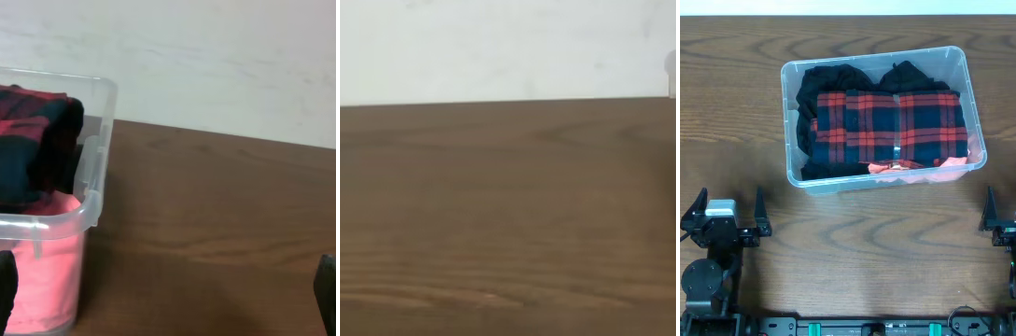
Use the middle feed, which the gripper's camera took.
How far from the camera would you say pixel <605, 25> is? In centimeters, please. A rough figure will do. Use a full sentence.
The range from the camera to pixel <605, 25> is 56 centimeters.
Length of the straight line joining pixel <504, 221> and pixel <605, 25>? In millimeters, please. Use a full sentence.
The vector from pixel <504, 221> to pixel <605, 25> has a length of 285 millimeters.
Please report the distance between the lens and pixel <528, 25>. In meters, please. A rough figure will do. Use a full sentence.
From the viewpoint of this photo, pixel <528, 25> is 0.57 meters away.
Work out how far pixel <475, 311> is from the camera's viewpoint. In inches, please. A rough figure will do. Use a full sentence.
The estimated depth of pixel <475, 311> from the camera is 13 inches.
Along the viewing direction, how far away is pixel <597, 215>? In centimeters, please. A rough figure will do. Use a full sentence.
Pixel <597, 215> appears at a camera distance of 40 centimeters.
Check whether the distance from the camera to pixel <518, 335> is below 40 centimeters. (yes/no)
yes
